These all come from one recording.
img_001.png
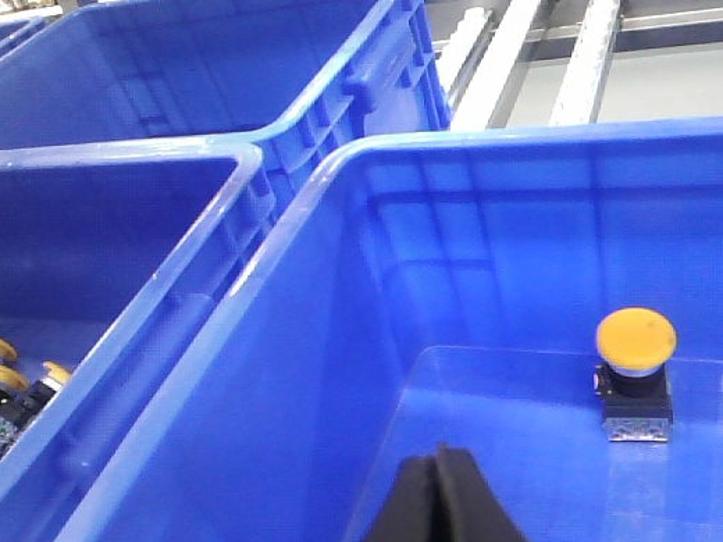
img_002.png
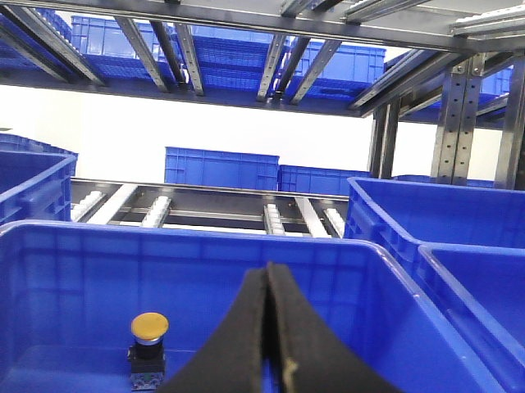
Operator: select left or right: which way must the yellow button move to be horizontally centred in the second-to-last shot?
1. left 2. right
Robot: 1
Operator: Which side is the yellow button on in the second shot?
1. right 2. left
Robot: 2
